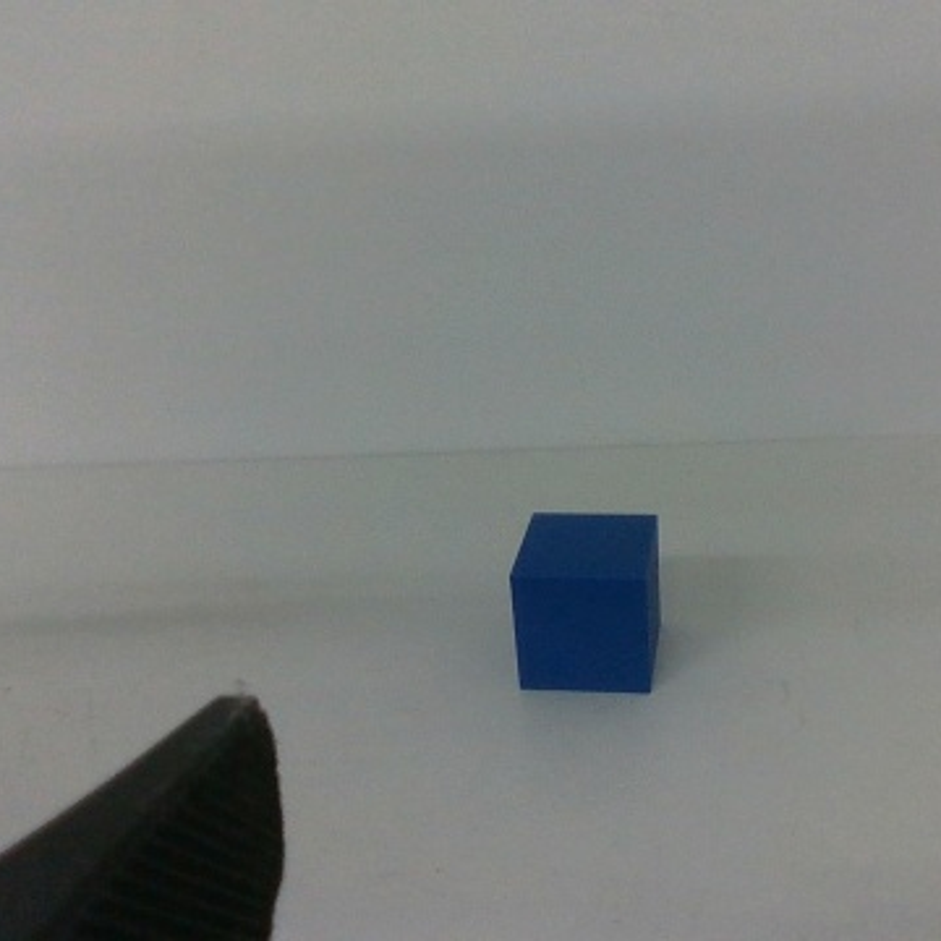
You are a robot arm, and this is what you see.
the blue cube offset from gripper (L/R)	4 mm to the left.
the blue cube forward separation from the jaw tips along the approach axis	281 mm.
